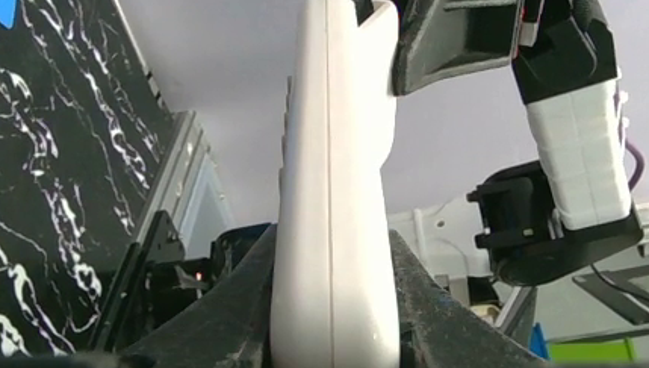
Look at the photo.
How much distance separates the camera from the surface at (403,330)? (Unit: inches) 3.5
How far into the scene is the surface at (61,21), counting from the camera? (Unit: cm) 58.9
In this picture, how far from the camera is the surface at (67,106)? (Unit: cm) 57.9
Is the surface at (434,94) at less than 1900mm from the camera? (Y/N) Y.
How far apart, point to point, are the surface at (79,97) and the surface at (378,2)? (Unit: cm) 47.5
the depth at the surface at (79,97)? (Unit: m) 0.602
